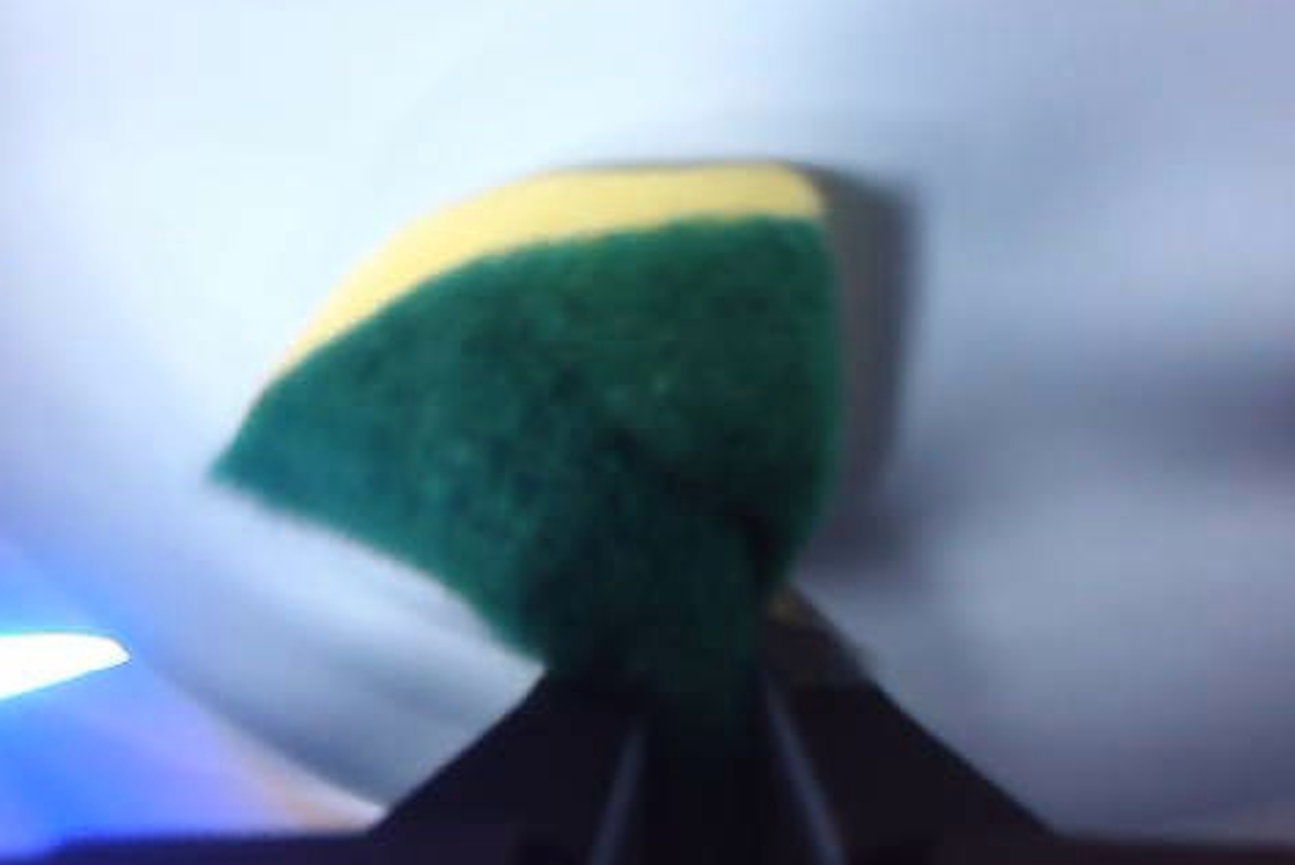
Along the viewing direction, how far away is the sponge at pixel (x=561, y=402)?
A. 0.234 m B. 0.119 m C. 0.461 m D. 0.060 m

B.

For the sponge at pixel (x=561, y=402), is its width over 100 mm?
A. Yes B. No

B.

